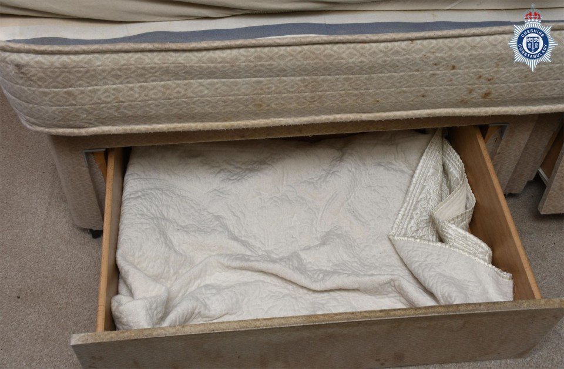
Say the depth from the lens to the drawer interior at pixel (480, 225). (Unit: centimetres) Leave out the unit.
152.4
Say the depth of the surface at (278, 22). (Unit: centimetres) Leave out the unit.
137.5
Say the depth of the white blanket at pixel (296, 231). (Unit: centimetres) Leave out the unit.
155.3
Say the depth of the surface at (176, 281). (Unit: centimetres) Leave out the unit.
145.1
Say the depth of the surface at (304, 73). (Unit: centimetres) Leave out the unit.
134.7
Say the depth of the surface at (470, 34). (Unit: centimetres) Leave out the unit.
134.1
